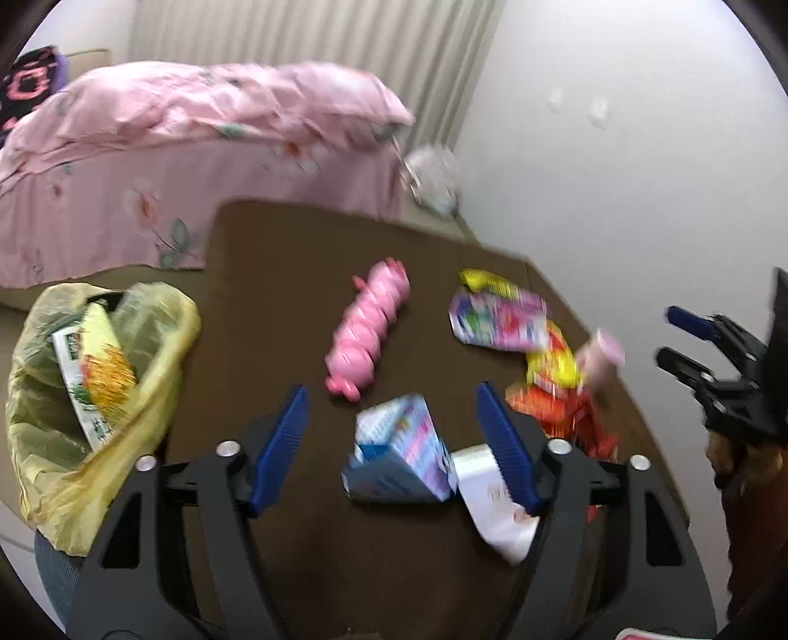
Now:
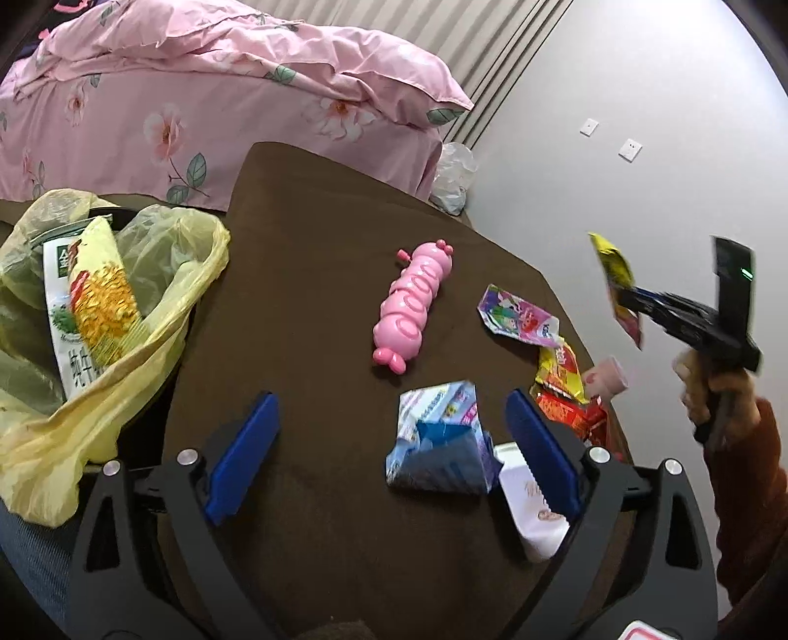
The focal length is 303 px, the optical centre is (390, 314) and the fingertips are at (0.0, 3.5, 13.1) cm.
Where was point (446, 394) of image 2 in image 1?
[395, 412]
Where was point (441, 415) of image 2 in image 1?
[388, 431]
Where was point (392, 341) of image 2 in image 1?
[343, 370]
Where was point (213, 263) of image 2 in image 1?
[184, 334]
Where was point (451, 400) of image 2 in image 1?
[397, 416]
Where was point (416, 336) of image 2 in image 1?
[366, 363]
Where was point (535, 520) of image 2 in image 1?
[507, 523]
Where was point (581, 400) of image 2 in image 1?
[574, 386]
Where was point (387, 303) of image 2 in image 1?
[337, 333]
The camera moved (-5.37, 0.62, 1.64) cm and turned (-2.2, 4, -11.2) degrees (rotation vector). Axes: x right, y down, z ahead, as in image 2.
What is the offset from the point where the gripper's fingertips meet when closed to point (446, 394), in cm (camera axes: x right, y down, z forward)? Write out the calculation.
In image 1: (395, 412)
Lens distortion: small
Without the rotation = (395, 412) rotated by (2.2, -4, 11.2) degrees = (356, 397)
Parallax in x = 356 − 446 = -90 px
Pixels from centre = 356 − 390 = -34 px
Depth = (focal length × move right − pixels from centre × move ahead) / parallax = (303 × (-5.37) − (-34) × 1.64) / (-90) = (-1627.11 − (-55.76)) / (-90) = -1571.35 / (-90) = 17.5 cm
Right of the camera ≈ 3.3 cm
Down from the camera ≈ 4.8 cm
Offset = (right, down, depth) − fingertips = (3.3, 4.8, 17.5) − (0.0, 3.5, 13.1) = (3.3, 1.3, 4.4) cm
Is that point where the fingertips would close? no
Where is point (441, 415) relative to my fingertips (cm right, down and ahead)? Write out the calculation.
In image 1: (388, 431)
Lens distortion: small
Without the rotation = (388, 431) rotated by (2.2, -4, 11.2) degrees = (346, 414)
Parallax in x = 346 − 441 = -95 px
Pixels from centre = 346 − 390 = -44 px
Depth = (focal length × move right − pixels from centre × move ahead) / parallax = (303 × (-5.37) − (-44) × 1.64) / (-95) = (-1627.11 − (-72.16)) / (-95) = -1554.95 / (-95) = 16.4 cm
Right of the camera ≈ 2.9 cm
Down from the camera ≈ 5.8 cm
Offset = (right, down, depth) − fingertips = (2.9, 5.8, 16.4) − (0.0, 3.5, 13.1) = (2.9, 2.3, 3.3) cm
Is that point where the fingertips would close? no
